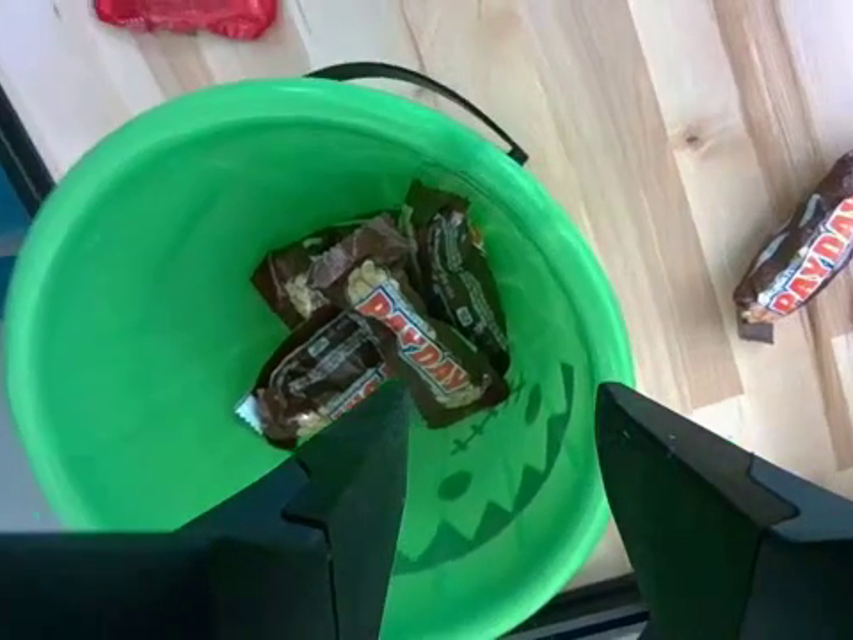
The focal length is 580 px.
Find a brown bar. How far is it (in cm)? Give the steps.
Location: (814, 232)
Edge pixels: (792, 219), (846, 264)
Size in pixels = √((846 - 792)² + (264 - 219)²) = 70 px
Real size ≈ 2.8 cm
Distance = focal length × real size / size in pixels = 580 × 2.8 / 70 = 23.2 cm
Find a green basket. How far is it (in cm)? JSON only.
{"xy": [127, 303], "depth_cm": 17.8}
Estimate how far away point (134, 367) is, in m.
0.188
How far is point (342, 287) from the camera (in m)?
0.219
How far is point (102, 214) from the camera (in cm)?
14.7
